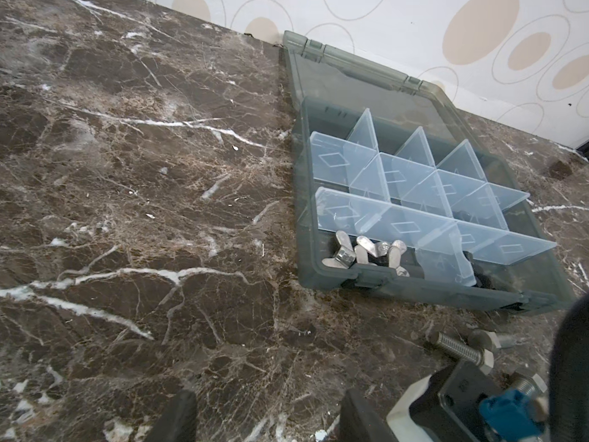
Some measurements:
(1) Figure out the distance from the fingertips to the grey organiser box at 436,293. No need to be exact.
Solution: 9 in.
